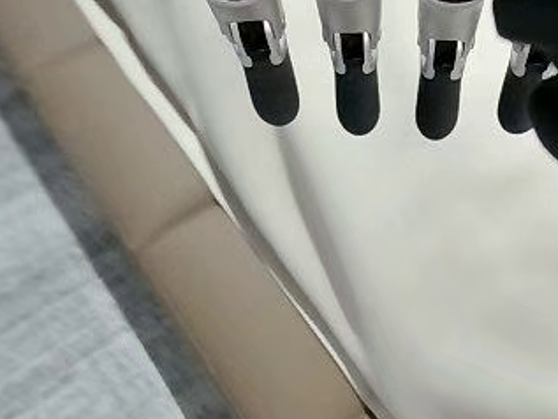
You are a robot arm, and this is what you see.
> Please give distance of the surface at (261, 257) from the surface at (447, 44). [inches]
Straight line: 13.4 inches.
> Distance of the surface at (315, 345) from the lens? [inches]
That's 17.1 inches.
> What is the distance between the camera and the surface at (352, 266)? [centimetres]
Approximately 36.3 centimetres.
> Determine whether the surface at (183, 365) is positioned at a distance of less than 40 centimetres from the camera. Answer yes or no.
No.
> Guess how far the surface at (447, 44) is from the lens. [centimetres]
Roughly 14.5 centimetres.
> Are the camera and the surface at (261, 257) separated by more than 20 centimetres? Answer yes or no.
Yes.
